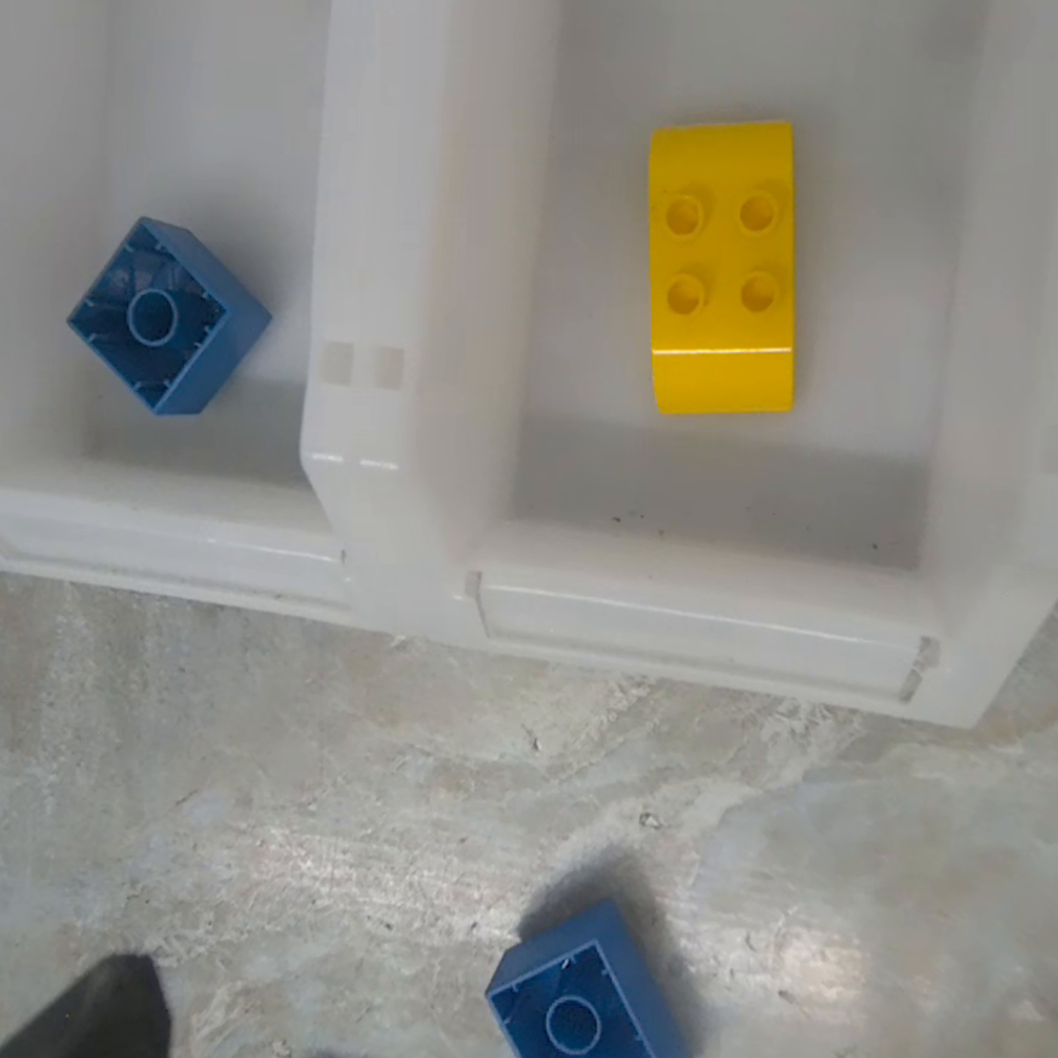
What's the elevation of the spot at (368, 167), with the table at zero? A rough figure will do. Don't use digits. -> Three inches.
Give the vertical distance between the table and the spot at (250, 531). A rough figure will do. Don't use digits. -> Two inches.
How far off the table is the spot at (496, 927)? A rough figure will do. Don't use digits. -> Zero inches.
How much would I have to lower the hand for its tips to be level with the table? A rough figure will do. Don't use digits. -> Six inches.
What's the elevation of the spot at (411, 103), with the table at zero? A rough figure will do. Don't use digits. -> Three inches.
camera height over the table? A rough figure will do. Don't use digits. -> Nine inches.
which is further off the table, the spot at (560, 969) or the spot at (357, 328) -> The spot at (357, 328).
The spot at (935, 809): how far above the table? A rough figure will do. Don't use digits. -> Zero inches.
